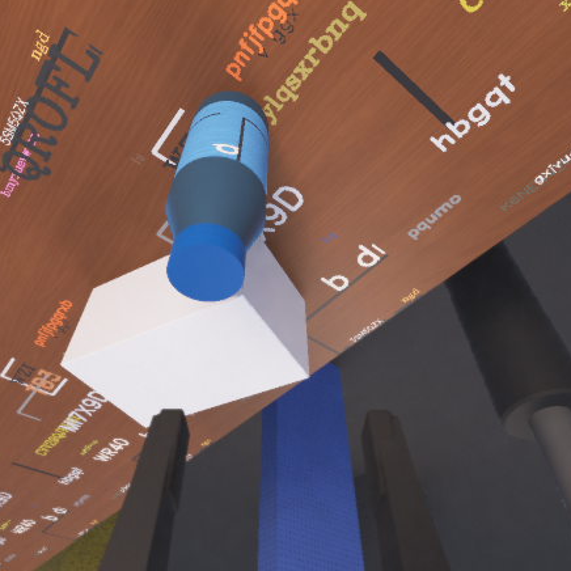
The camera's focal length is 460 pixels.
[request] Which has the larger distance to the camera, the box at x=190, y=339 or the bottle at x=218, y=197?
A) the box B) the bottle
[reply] A
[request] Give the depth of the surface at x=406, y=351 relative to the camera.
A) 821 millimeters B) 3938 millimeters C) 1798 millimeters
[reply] C
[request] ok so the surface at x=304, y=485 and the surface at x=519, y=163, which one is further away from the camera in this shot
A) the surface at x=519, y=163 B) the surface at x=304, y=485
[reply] B
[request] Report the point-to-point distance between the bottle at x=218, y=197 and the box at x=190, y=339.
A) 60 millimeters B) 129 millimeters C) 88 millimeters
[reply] B
